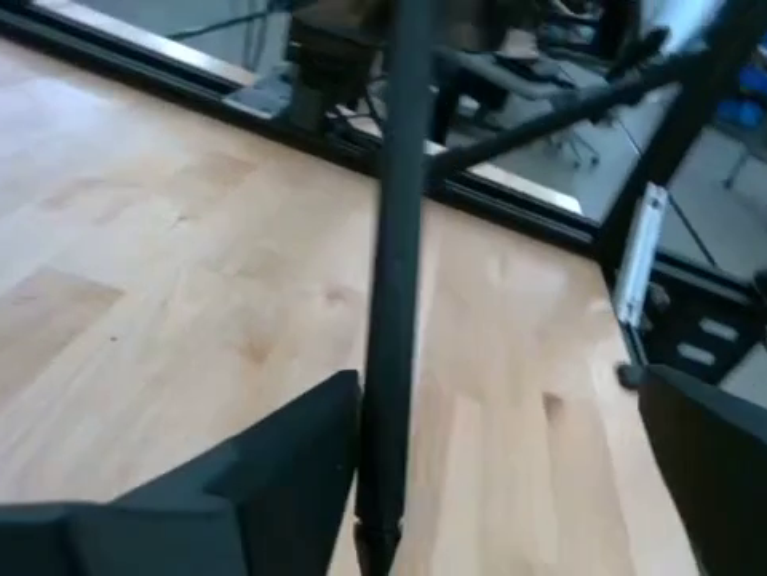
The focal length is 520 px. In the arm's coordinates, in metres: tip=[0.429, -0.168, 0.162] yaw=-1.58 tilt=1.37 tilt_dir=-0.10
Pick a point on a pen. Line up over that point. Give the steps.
Pen: pixel (390, 320)
Spot straight below the gripper: below the image
Gap right in the image: about -0.026 m
Gap up in the image: about -0.003 m
Image right, in the arm's axes = (cos(yaw), sin(yaw)) = (cos(-1.58), sin(-1.58)) = (-0.009, -1.000)
Image up, in the arm's axes = (-sin(yaw), cos(yaw)) = (1.000, -0.009)
Move = gap right * image right + gap up * image up = -0.026 * (-0.009, -1.000) + (-0.003) * (1.000, -0.009) = (-0.003, 0.026) m
Target = tip + move = (0.429, -0.168) + (-0.003, 0.026) = (0.426, -0.142) m
Length of the move = sqrt((-0.003)^2 + 0.026^2) = 0.026 m
Lined up already (within 0.02 m)? 0.026 >= 0.02, so no
